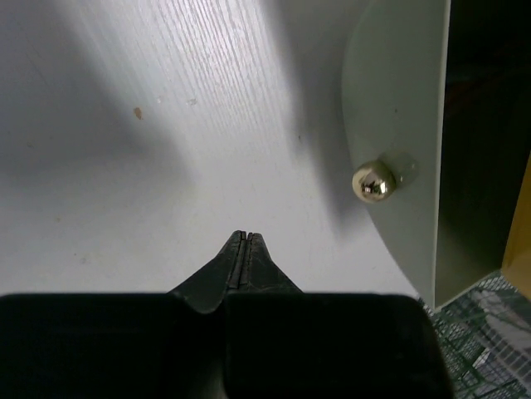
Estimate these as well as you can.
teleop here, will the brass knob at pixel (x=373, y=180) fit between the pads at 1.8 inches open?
Yes
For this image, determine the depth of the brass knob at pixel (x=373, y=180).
Approximately 6.8 inches
